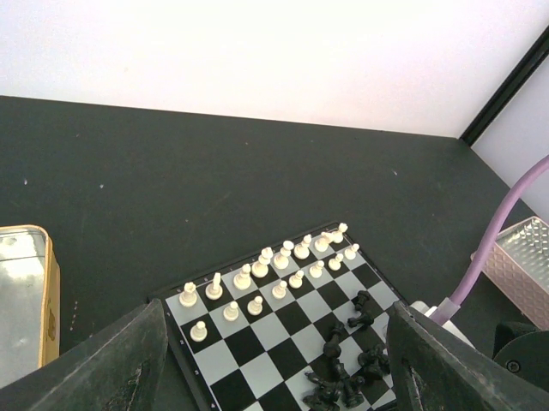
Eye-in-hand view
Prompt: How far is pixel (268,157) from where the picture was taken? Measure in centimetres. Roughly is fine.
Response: 58 cm

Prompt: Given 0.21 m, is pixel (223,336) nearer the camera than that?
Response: no

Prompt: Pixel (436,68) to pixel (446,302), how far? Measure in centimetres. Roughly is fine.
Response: 66 cm

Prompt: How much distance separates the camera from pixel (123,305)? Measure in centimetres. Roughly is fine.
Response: 34 cm

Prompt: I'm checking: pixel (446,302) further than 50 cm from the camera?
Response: no

